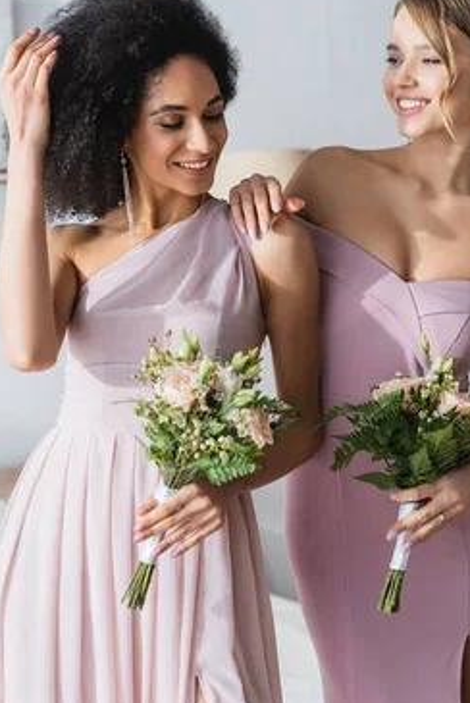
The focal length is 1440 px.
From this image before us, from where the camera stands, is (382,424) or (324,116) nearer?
(382,424)

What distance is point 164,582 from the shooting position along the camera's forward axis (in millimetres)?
2062

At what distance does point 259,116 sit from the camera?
528cm

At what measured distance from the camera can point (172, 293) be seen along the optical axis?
83.6 inches

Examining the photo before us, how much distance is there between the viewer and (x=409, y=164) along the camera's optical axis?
2383 mm

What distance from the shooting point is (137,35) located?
83.9 inches

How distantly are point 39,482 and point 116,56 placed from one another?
648mm

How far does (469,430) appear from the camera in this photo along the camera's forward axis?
2050 mm

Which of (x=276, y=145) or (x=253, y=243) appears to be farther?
(x=276, y=145)

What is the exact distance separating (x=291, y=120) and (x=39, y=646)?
3.53m

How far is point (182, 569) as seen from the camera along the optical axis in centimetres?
207

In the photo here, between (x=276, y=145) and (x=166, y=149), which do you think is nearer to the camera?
(x=166, y=149)

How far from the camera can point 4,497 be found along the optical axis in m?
4.82

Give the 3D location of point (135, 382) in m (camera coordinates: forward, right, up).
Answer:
(2.12, -0.15, -0.05)

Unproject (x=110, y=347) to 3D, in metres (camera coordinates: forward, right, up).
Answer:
(2.14, -0.19, 0.01)

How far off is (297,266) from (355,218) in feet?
0.78

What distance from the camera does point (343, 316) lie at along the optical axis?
2.31 metres

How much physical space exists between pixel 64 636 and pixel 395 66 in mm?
1039

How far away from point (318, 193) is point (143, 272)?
0.40 m

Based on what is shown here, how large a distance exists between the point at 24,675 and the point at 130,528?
272 millimetres

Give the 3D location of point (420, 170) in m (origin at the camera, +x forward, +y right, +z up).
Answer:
(2.37, 0.31, 0.30)
